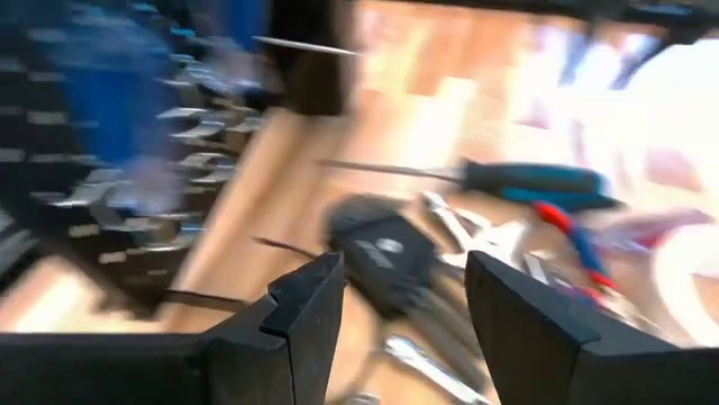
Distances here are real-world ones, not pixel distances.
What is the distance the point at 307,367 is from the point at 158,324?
248 millimetres

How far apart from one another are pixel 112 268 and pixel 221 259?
9.1 centimetres

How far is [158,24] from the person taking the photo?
0.212 m

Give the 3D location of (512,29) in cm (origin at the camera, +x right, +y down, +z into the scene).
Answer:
(22.7, -26.5, 54.4)

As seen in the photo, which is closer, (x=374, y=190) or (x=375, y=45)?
(x=374, y=190)

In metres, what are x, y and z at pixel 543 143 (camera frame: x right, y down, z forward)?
(0.189, -0.065, 0.379)

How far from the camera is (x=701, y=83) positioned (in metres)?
0.434

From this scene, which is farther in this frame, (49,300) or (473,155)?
(473,155)

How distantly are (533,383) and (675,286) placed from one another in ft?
0.759

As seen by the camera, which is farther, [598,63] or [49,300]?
[598,63]

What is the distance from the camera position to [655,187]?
1.092 ft

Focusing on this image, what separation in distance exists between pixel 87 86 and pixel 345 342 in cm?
21.1

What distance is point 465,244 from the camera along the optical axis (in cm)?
29.7

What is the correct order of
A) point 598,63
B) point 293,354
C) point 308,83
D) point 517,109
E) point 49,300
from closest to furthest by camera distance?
point 293,354 → point 49,300 → point 308,83 → point 517,109 → point 598,63

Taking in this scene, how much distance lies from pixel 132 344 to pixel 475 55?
54.5 centimetres

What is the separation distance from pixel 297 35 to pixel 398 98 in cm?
16.2

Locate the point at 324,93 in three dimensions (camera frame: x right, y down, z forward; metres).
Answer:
(-0.040, -0.117, 0.380)

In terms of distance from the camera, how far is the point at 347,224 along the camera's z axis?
0.964 ft

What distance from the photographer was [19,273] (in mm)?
298

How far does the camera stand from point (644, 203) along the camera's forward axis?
32.2 cm

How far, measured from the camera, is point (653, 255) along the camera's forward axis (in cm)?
25.2

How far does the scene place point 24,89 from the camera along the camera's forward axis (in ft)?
0.503

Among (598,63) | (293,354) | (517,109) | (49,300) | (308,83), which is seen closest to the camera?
(293,354)
